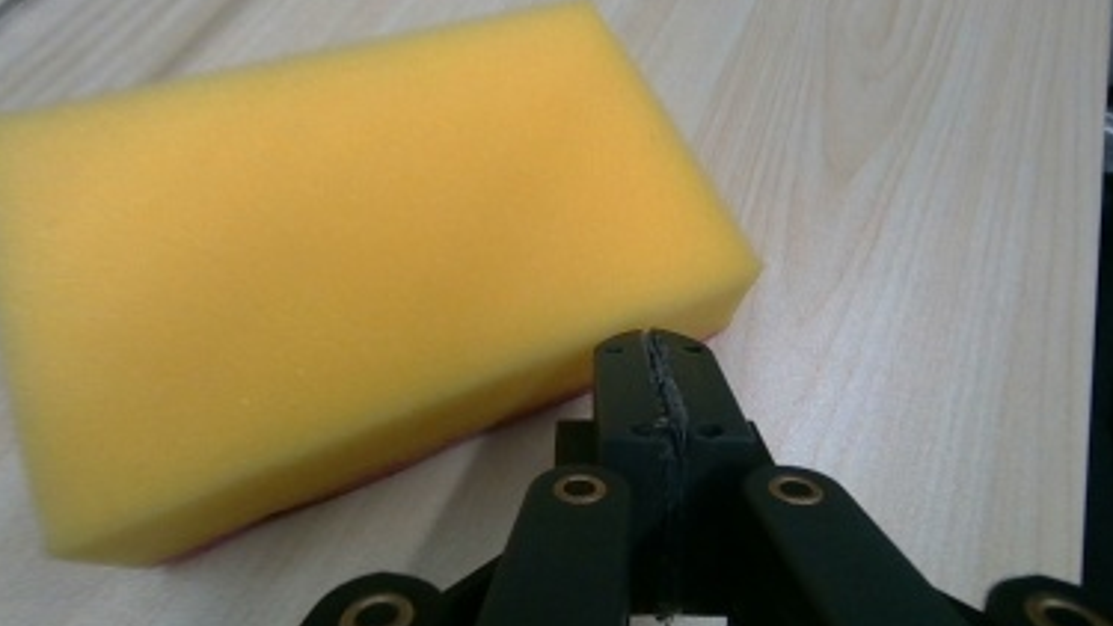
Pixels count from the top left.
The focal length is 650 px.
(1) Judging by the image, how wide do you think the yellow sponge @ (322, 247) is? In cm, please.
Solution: I'd estimate 7.5 cm.
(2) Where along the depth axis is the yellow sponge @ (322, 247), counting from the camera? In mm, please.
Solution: Around 102 mm.
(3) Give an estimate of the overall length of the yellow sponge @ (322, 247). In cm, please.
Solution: I'd guess 11.3 cm.
